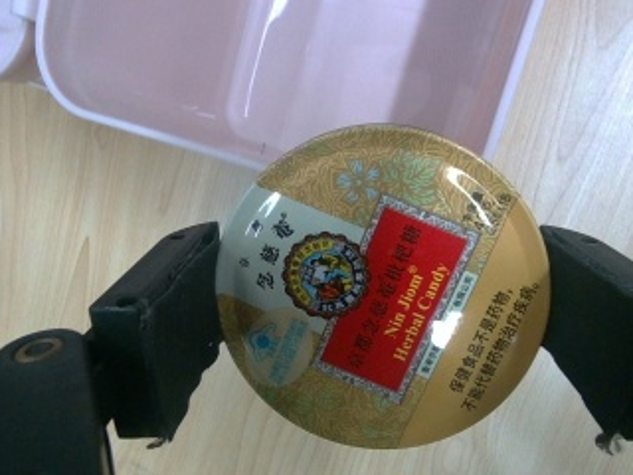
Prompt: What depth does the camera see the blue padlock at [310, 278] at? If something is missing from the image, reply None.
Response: None

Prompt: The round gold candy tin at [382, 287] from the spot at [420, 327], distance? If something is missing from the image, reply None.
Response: approx 1.1 centimeters

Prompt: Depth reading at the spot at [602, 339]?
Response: About 7.2 centimeters.

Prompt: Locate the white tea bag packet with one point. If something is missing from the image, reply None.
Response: None

